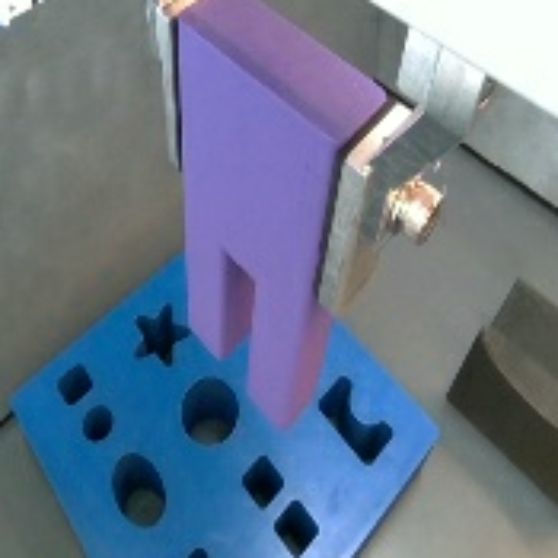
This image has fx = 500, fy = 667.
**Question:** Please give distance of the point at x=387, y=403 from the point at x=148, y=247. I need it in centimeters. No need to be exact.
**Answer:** roughly 24 centimeters

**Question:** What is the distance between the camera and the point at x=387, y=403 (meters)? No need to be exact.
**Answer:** roughly 0.38 meters

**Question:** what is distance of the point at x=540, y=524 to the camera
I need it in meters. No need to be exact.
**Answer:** roughly 0.39 meters

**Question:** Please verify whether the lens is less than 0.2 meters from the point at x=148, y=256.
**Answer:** no

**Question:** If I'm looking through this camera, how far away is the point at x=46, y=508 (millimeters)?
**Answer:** roughly 364 millimeters

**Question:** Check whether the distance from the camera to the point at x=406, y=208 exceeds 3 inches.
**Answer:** yes

